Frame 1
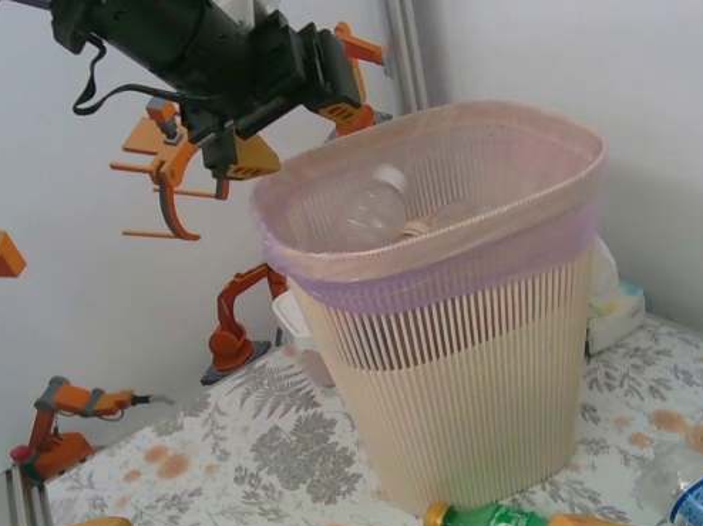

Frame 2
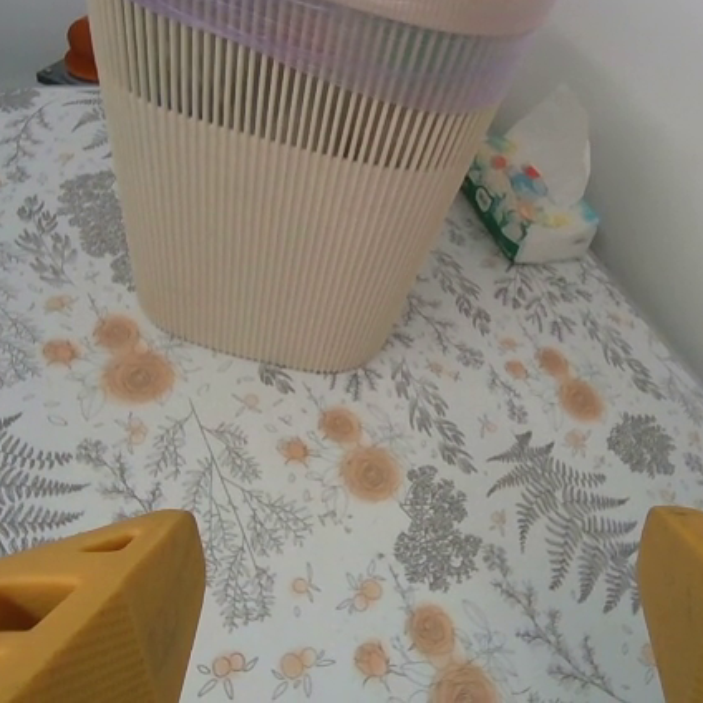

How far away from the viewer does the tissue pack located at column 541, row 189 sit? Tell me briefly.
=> About 0.640 metres.
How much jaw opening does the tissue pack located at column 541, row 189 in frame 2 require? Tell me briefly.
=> Around 0.117 metres across.
